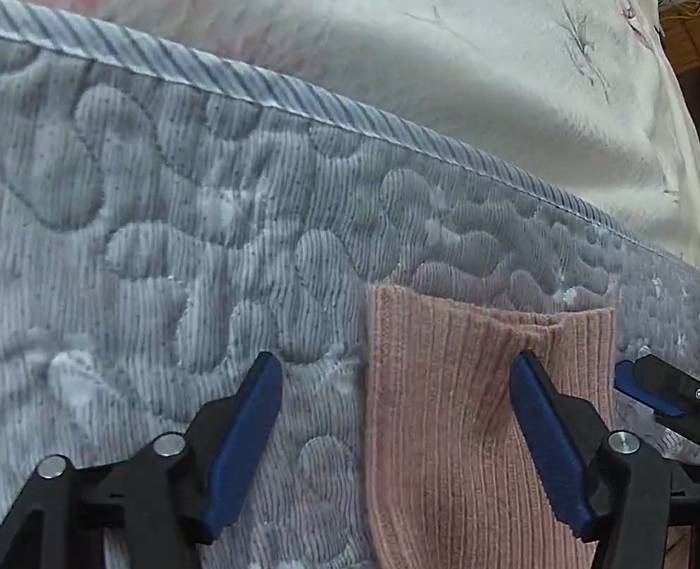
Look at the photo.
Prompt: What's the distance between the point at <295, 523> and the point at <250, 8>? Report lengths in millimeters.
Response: 148 millimeters

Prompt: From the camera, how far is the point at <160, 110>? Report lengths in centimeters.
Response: 9.7 centimeters

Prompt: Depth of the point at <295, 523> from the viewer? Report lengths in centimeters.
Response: 11.5 centimeters

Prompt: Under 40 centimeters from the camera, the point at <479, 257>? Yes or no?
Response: Yes

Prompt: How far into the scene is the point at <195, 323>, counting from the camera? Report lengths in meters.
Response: 0.107 meters

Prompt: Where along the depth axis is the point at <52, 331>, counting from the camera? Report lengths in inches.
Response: 3.3 inches

